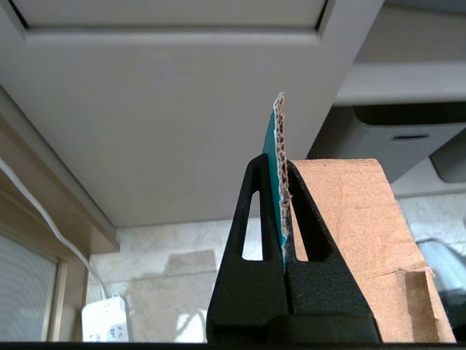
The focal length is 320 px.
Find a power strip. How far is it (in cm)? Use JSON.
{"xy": [104, 312], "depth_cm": 68.3}
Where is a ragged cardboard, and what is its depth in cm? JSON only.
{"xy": [350, 190], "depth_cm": 14.2}
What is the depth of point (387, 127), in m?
0.596
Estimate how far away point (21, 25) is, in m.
0.295
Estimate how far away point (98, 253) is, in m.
0.767
